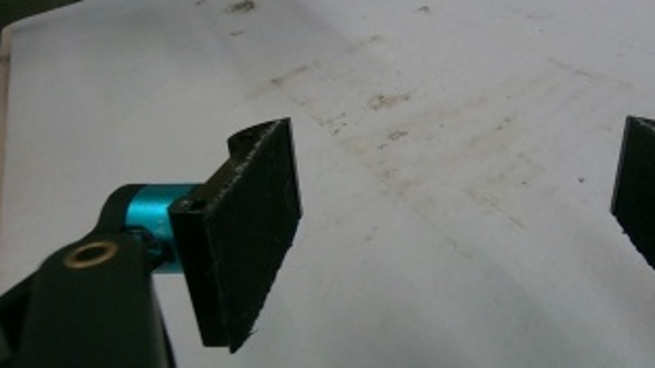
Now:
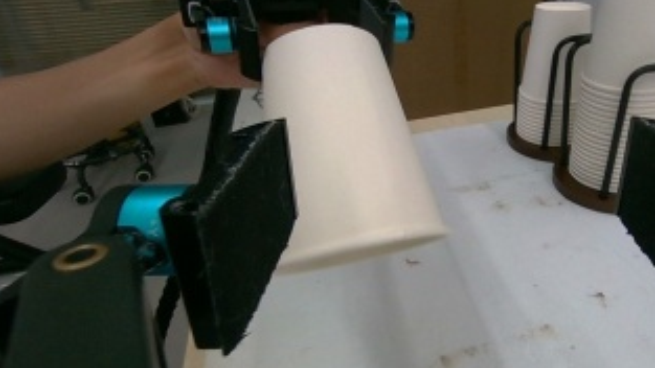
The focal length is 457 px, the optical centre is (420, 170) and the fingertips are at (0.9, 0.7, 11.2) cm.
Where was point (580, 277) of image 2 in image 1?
[407, 1]
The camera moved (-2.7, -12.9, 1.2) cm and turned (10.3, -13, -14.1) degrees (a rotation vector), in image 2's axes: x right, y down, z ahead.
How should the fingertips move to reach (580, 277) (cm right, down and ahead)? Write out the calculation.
In image 1: (407, 1)
Lens distortion: small
With the camera's turn undone = (407, 1) rotated by (-10.3, 13, 14.1) degrees = (541, 100)
Parallax in y = 100 − 277 = -177 px
Pixels from centre = 100 − 170 = -70 px
Depth = (focal length × move down − pixels from centre × move ahead) / parallax = (457 × (-12.9) − (-70) × 1.2) / (-177) = (-5895.3 − (-84)) / (-177) = -5811.3 / (-177) = 32.8 cm
Right of the camera = (x − centre x) × depth / focal length = (580 − 420) × 32.8 / 457 = 11.5 cm
Down from the camera = (y − centre y) × depth / focal length = (277 − 170) × 32.8 / 457 = 7.7 cm
Offset = (right, down, depth) − fingertips = (11.5, 7.7, 32.8) − (0.9, 0.7, 11.2) = (10.6, 7.0, 21.6) cm
Between the fingers? no
